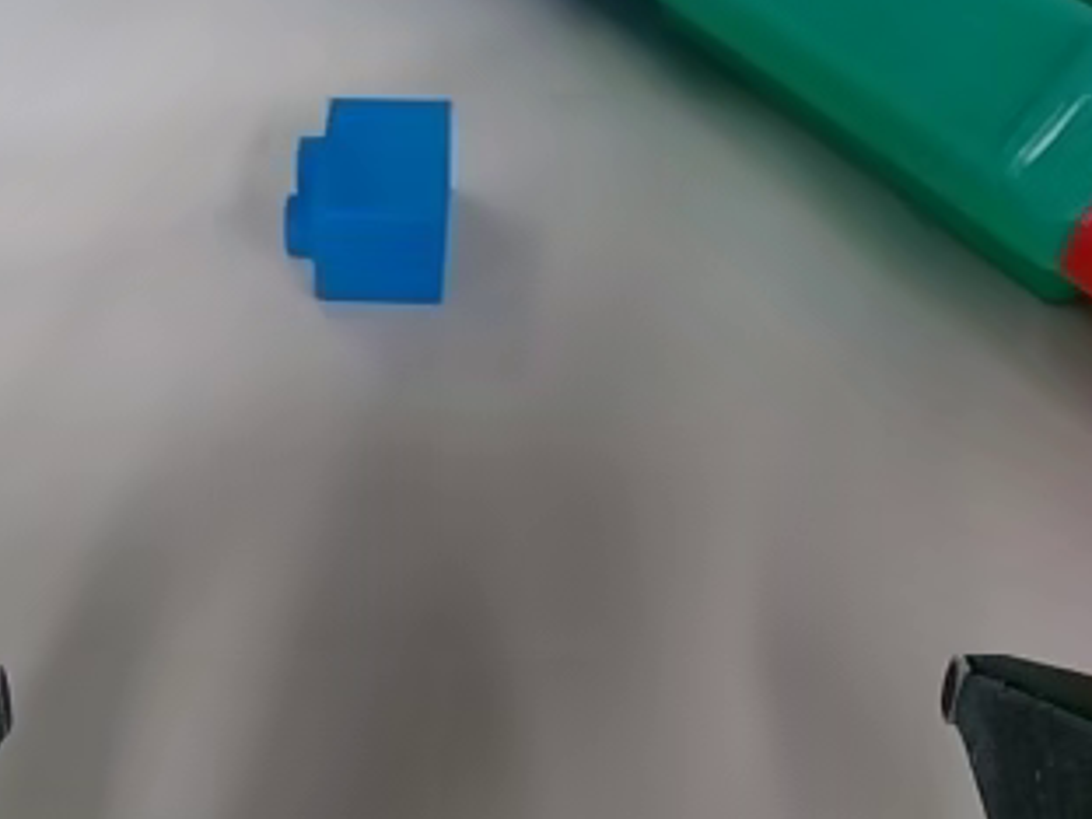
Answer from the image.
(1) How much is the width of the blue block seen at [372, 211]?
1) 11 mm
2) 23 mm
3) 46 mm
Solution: 2)
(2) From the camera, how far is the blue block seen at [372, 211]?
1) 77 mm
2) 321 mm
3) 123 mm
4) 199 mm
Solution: 4)
